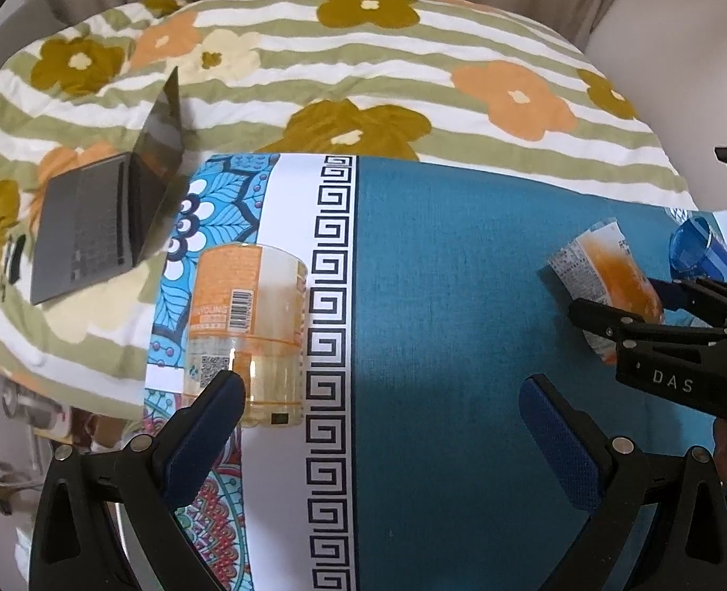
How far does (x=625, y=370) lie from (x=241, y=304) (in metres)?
0.171

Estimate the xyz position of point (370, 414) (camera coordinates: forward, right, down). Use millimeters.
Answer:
(174, 4, 66)

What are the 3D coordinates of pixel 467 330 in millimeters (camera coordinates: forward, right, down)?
(192, 63, 22)

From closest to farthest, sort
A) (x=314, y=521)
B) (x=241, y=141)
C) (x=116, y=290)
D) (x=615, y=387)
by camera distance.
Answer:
(x=314, y=521)
(x=615, y=387)
(x=116, y=290)
(x=241, y=141)

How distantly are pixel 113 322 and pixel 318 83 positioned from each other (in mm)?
537

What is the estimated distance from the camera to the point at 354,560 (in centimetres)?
14.3

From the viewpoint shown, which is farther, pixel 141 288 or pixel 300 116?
pixel 300 116

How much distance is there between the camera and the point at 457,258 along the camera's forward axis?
20.7 centimetres

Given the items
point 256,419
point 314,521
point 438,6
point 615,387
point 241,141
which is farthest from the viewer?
point 438,6

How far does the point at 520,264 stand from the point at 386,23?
0.728 meters

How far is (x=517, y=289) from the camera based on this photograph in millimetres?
203

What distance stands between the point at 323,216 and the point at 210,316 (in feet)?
0.360

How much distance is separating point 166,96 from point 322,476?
57.1 cm

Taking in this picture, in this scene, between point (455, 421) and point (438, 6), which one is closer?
point (455, 421)

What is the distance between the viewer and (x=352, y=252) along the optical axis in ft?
0.668

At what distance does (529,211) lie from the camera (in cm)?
22.6

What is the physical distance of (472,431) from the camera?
6.81 inches

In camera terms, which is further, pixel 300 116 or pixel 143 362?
pixel 300 116

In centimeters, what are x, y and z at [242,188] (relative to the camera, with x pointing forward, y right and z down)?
(21.2, -8.7, -7.5)

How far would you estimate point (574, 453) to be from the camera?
0.068 metres

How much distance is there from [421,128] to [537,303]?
404mm

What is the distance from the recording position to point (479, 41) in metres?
0.592

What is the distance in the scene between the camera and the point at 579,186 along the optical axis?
1.542 ft
